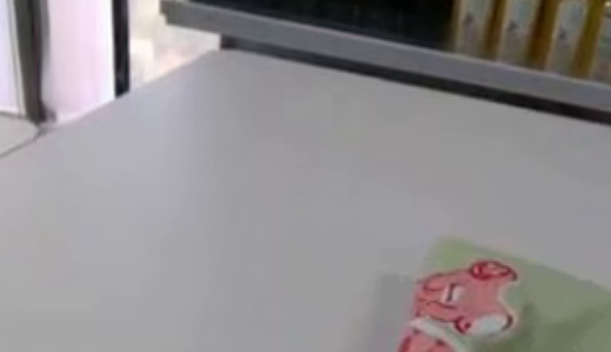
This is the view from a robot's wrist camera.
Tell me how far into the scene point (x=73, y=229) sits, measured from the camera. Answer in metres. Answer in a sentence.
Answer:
The estimated depth of point (x=73, y=229) from the camera is 0.311m.
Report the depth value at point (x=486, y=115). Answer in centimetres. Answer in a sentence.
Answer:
Point (x=486, y=115) sits 51.7cm from the camera.
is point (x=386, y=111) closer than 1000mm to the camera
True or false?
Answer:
True
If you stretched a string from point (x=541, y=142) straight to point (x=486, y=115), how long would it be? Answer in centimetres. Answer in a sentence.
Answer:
From point (x=541, y=142) to point (x=486, y=115) it is 5.8cm.
